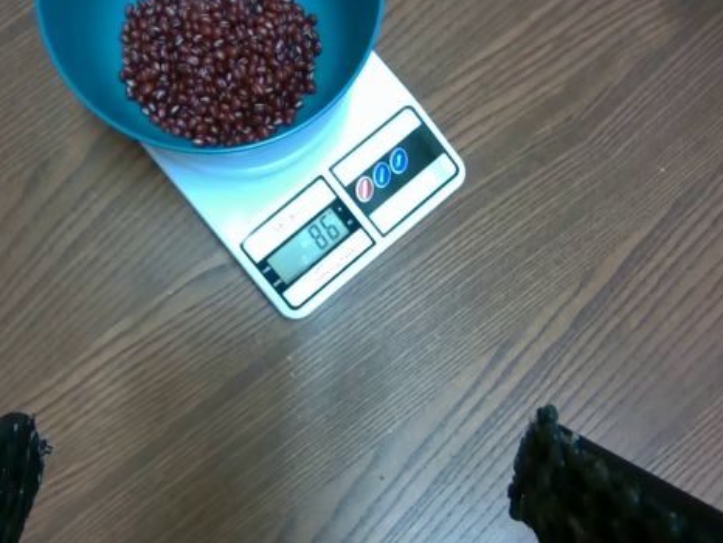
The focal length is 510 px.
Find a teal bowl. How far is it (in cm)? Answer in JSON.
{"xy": [79, 8], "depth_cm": 26.1}
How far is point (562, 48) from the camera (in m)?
0.350
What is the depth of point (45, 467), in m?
0.317
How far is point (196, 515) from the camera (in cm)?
31.7
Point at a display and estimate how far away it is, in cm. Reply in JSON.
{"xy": [318, 238], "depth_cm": 31.5}
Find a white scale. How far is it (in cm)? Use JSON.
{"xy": [311, 200], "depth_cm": 31.4}
